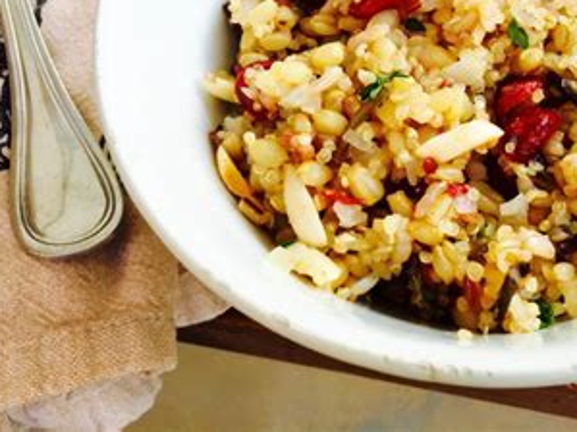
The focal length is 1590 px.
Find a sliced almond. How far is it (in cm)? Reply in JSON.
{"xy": [460, 139], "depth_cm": 33.7}
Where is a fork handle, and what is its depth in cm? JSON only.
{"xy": [45, 118], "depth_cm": 38.2}
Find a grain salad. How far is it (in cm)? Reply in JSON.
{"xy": [467, 107], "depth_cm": 34.4}
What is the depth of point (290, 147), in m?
0.343
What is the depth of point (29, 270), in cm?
36.6
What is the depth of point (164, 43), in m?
0.359
